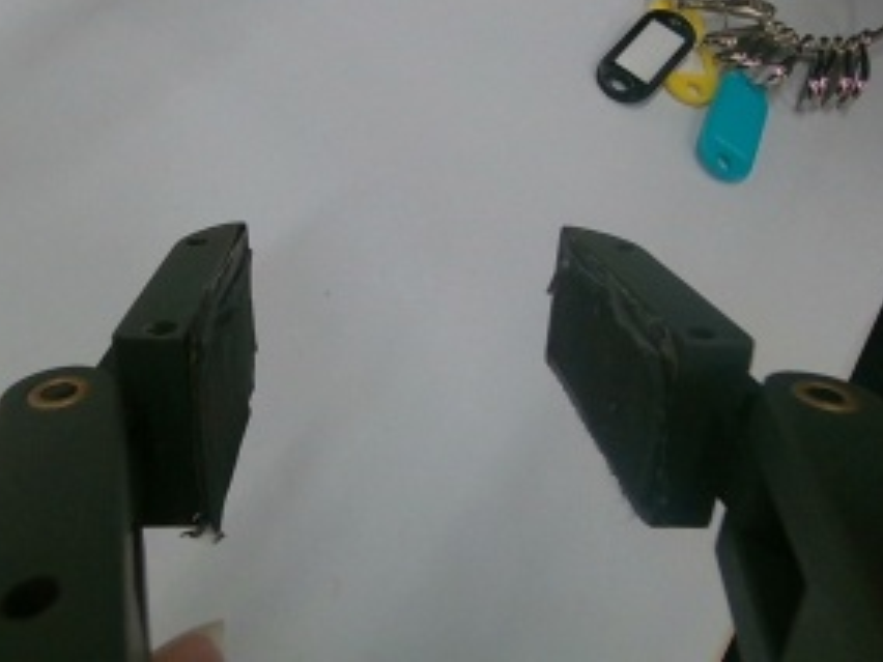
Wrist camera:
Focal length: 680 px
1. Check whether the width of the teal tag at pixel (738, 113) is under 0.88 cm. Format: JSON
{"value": false}
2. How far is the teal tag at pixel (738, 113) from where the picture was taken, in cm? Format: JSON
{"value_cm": 23.9}
